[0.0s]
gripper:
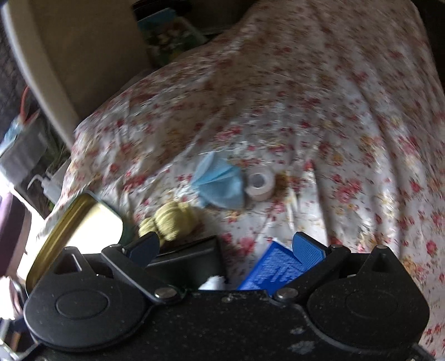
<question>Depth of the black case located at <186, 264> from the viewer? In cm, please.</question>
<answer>26.0 centimetres</answer>
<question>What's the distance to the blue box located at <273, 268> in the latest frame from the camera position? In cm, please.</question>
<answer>22.8 centimetres</answer>
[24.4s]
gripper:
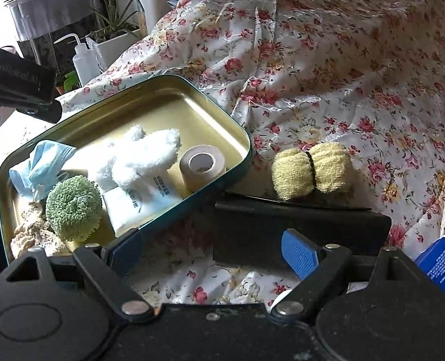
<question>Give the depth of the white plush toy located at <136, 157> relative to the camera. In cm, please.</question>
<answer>24.2 centimetres</answer>
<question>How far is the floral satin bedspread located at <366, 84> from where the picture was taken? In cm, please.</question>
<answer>35.6 centimetres</answer>
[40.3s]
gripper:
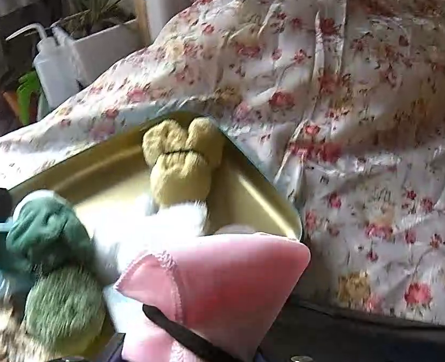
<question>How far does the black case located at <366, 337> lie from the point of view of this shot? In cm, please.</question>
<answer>24.9 centimetres</answer>
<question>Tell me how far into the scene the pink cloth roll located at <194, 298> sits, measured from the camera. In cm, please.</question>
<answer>10.7 centimetres</answer>
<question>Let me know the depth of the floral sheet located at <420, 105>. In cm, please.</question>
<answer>39.6 centimetres</answer>
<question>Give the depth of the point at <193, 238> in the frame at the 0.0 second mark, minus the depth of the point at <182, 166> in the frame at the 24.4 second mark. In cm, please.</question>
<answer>4.6 centimetres</answer>
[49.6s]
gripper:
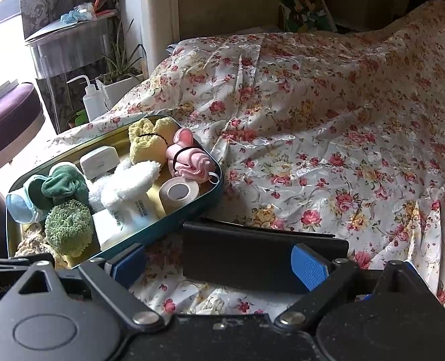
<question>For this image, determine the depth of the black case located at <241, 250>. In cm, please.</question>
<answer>23.5 centimetres</answer>
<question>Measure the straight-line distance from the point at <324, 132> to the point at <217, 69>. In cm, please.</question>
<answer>20.6 centimetres</answer>
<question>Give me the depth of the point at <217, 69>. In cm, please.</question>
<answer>39.9 centimetres</answer>
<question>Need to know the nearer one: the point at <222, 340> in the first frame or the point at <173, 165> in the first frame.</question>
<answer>the point at <222, 340> in the first frame</answer>
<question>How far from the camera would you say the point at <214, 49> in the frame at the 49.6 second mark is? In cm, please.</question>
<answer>42.6 centimetres</answer>
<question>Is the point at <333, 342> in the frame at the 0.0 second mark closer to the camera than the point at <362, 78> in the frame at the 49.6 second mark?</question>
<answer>yes</answer>
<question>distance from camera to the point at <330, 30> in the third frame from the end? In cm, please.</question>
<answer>34.8 centimetres</answer>
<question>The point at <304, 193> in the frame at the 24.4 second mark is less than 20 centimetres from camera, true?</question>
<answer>no</answer>
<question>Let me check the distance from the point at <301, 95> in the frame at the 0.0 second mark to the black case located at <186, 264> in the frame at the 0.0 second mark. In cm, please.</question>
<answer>45.1 centimetres</answer>
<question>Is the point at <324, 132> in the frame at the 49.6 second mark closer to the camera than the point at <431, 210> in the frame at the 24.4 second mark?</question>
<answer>no</answer>
